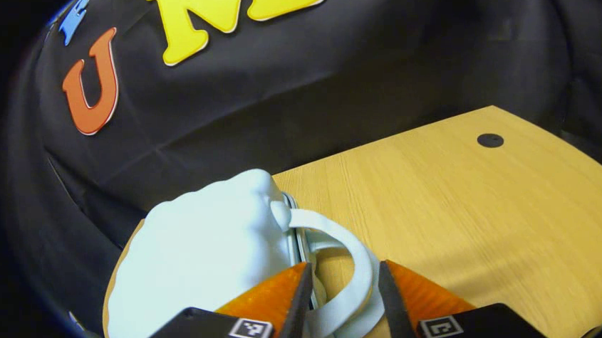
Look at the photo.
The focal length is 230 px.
Looking at this photo, what's the depth of point (253, 155) in cm? Tell me briefly. Answer: It's 46.4 cm away.
Looking at this photo, what's the depth of point (236, 28) in cm? Tell me briefly. Answer: It's 32.6 cm away.
Looking at this photo, what's the depth of point (459, 198) in cm? Tell me briefly. Answer: It's 24.4 cm away.
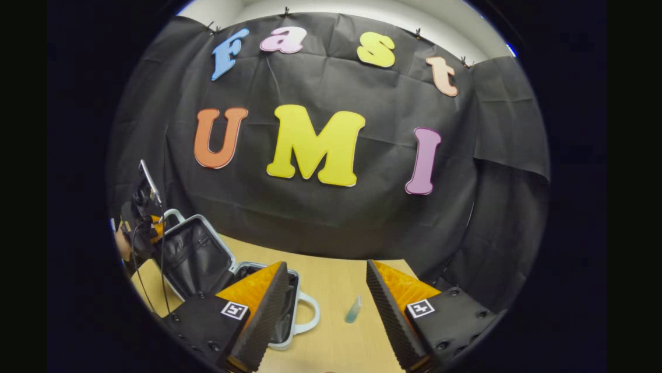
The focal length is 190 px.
Looking at this photo, what's the depth of point (465, 234) in cm? Tell me briefly. Answer: It's 93.8 cm away.
Looking at this photo, what's the depth of point (355, 182) in cm? Tell me briefly. Answer: It's 77.9 cm away.
Looking at this photo, what's the depth of point (322, 276) in cm? Tell me briefly. Answer: It's 69.0 cm away.
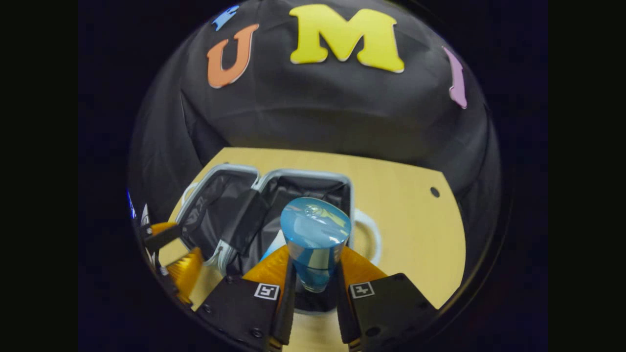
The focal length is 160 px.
Looking at this photo, what's the depth of point (342, 106) in cm? Tell me briefly. Answer: It's 49.6 cm away.
Looking at this photo, what's the depth of point (313, 226) in cm? Tell me briefly. Answer: It's 8.4 cm away.
Looking at this photo, what's the depth of point (317, 138) in cm? Tell me briefly. Answer: It's 61.7 cm away.
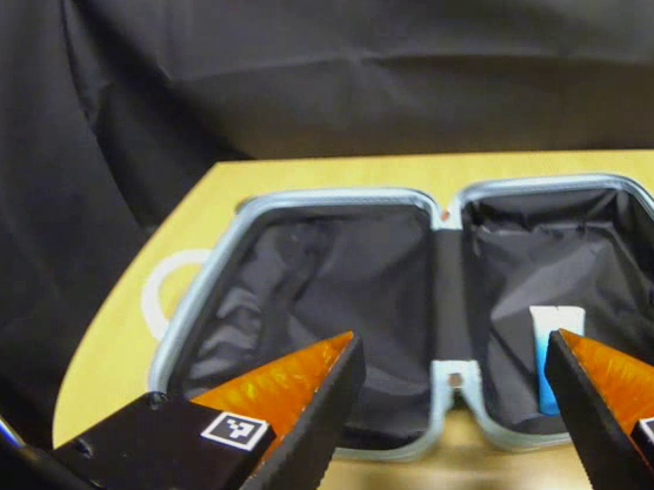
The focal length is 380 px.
Looking at this photo, what's the depth of point (442, 223) in cm? Tell me briefly. Answer: It's 31.7 cm away.
Looking at this photo, what's the depth of point (506, 225) in cm? Tell me briefly. Answer: It's 36.0 cm away.
Looking at this photo, what's the depth of point (461, 172) in cm? Tell me briefly. Answer: It's 48.0 cm away.
